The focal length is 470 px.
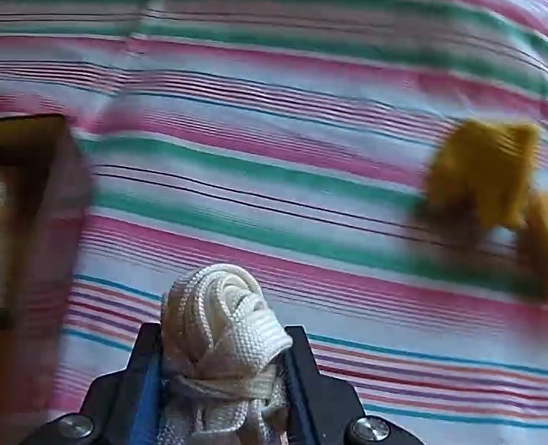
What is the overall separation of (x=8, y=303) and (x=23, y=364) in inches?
2.54

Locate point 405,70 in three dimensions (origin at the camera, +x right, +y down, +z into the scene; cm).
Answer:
(10.3, -11.6, 34.0)

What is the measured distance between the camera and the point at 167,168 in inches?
11.05

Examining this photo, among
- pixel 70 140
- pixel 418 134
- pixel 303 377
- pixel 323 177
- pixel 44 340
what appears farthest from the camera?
pixel 418 134

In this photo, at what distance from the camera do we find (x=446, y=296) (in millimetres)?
242

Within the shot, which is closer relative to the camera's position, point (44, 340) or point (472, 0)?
point (44, 340)

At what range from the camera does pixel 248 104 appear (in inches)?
12.56

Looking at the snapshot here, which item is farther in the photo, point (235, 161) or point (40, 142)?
point (235, 161)

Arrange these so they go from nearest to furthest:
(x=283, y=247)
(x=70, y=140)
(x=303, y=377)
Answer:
(x=303, y=377)
(x=70, y=140)
(x=283, y=247)

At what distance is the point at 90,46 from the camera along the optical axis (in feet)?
1.19

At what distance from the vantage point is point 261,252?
0.825 ft

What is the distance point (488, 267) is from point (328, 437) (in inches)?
8.28

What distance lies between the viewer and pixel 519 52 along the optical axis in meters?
0.33

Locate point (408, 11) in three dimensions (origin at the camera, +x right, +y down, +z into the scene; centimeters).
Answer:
(11.2, -16.9, 34.1)

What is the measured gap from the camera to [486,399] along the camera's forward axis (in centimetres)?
20.7

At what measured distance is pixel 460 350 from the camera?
22.3cm

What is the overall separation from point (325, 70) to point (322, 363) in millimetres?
221

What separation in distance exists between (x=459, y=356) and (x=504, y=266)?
6.8 cm

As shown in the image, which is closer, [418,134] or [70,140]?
[70,140]

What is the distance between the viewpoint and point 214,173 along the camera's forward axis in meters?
0.28

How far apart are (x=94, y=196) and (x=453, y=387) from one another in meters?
0.22

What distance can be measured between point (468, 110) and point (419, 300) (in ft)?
0.55

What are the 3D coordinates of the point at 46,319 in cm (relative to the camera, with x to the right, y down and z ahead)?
(-9.9, 4.4, 18.6)
